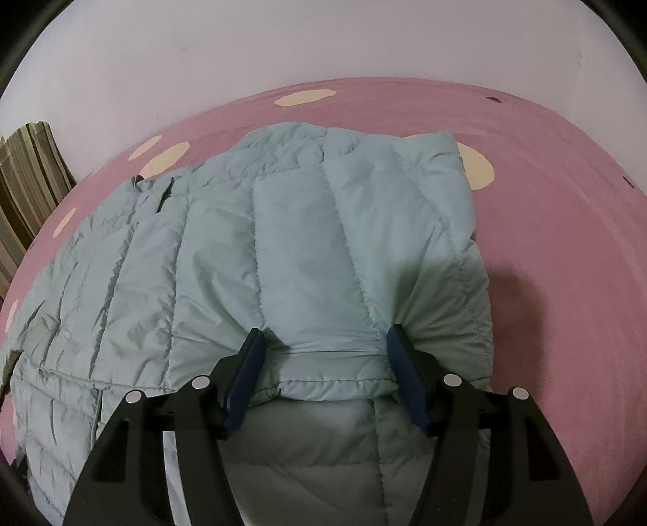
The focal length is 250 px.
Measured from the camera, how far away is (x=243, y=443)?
80 mm

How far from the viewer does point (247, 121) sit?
1.023 ft

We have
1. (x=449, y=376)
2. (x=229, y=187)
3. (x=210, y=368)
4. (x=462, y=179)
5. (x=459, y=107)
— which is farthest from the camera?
(x=459, y=107)

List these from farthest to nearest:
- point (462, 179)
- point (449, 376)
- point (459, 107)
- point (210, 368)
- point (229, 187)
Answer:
point (459, 107) → point (229, 187) → point (462, 179) → point (210, 368) → point (449, 376)

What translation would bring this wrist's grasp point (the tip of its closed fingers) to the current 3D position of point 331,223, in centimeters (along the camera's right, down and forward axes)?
(0.3, -6.4, 1.0)

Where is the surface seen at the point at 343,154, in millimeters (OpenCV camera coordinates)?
(15, -92, 178)

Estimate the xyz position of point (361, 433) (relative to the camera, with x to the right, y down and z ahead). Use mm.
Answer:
(14, 61, 80)

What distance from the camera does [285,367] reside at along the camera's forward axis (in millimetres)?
96

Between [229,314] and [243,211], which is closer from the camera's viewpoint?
[229,314]

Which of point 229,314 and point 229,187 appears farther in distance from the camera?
point 229,187

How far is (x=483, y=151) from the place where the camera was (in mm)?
187

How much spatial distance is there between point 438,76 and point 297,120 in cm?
41.6

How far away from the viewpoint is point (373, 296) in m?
0.110

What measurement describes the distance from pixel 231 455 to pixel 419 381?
0.263ft

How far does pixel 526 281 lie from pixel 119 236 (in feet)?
1.016

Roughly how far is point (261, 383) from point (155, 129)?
0.761 meters

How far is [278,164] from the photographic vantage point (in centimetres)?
18.6

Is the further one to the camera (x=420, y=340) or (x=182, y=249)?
(x=182, y=249)

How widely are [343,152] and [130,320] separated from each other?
19.1 centimetres

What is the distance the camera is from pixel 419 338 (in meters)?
0.097

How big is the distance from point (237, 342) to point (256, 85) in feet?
1.944

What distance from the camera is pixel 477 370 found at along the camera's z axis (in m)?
0.083

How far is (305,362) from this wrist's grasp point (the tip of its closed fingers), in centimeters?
3.4

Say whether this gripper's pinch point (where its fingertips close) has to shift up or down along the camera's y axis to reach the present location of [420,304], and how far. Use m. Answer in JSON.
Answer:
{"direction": "up", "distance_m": 0.023}

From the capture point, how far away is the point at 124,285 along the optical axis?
5.21 inches

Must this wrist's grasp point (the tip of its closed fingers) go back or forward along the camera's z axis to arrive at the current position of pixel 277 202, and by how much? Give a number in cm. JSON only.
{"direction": "forward", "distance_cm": 2.7}

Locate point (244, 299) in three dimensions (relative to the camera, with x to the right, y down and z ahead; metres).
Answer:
(-0.039, 0.013, 0.116)
